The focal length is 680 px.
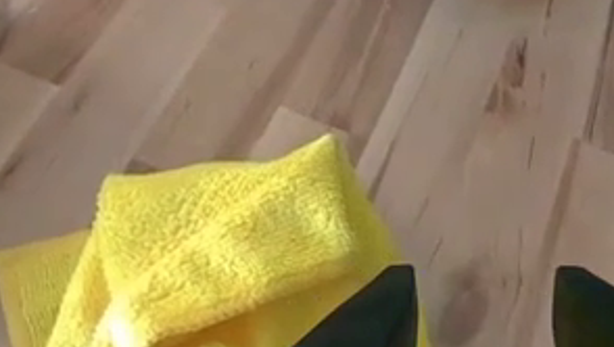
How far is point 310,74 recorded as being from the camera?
0.32m

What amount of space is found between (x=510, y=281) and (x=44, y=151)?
20.2 centimetres

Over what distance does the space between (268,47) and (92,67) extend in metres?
0.08

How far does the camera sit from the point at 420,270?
11.03 inches

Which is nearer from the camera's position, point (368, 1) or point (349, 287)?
point (349, 287)

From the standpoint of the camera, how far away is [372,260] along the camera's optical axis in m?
0.25

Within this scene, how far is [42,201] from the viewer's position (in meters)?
0.29

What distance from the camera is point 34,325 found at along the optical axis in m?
0.27

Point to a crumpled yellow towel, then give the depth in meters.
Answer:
[209, 293], 0.218 meters

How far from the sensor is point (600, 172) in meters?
0.30

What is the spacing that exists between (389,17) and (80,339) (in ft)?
0.66

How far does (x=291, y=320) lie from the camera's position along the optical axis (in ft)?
0.73

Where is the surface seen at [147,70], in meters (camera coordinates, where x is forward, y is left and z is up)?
(0.323, 0.070, 0.046)

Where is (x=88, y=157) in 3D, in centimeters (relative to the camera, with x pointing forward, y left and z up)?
(30.2, 8.9, 0.6)

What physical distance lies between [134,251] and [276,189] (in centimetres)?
5.5

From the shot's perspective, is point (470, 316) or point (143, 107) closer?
point (470, 316)

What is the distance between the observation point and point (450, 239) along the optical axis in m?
0.29

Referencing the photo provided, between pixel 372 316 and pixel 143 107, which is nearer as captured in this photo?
pixel 372 316
